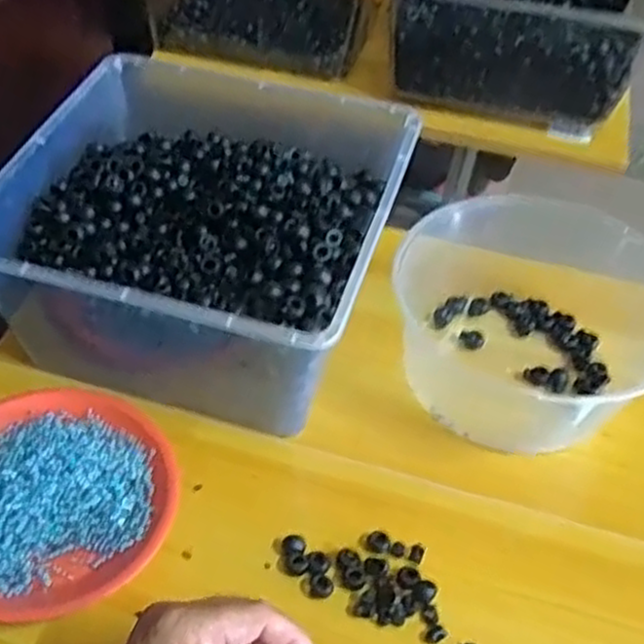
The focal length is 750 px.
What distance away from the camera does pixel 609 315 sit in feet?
2.283

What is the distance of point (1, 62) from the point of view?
76.5 cm

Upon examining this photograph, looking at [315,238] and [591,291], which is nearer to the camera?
[315,238]

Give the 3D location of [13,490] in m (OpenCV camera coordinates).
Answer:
(-0.225, 0.123, 0.517)

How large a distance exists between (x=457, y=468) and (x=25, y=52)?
0.600 m

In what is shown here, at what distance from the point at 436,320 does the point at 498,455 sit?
15.6 cm

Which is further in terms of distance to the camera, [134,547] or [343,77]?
[343,77]

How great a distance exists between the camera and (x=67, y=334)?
2.166 feet

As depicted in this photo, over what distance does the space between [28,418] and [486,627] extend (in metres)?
0.382

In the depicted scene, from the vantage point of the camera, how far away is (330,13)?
1.106m

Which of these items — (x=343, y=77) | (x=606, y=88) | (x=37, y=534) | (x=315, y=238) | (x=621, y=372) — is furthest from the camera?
(x=343, y=77)

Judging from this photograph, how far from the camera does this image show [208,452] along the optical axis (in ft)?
1.959

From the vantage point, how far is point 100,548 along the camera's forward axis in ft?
1.691

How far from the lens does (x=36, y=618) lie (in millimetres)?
479

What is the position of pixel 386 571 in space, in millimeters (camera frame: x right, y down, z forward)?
(46, 181, 521)

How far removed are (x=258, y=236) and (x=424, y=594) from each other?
0.308m

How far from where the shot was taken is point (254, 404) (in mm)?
569

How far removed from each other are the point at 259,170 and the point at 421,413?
0.250 metres

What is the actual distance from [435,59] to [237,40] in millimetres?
270

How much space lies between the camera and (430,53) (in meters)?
0.974

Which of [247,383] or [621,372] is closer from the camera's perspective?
[247,383]

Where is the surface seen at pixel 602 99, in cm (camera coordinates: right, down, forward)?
(32.0, -24.7, 94.2)

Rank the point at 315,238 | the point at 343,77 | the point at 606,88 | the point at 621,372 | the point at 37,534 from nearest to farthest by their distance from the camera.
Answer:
the point at 37,534
the point at 315,238
the point at 621,372
the point at 606,88
the point at 343,77
